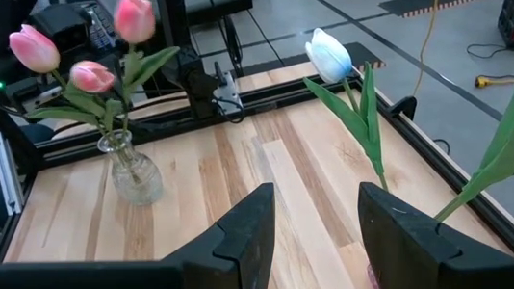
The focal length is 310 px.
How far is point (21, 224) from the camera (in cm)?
54.1
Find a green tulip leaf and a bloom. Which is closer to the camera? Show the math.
Green tulip leaf: at (62, 113), depth ≈ 37.7 cm
Bloom: at (34, 47), depth ≈ 31.2 cm
Compare the depths: 31.2 < 37.7
Closer to the camera: bloom
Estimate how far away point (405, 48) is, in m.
2.922
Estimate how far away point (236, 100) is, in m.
0.730
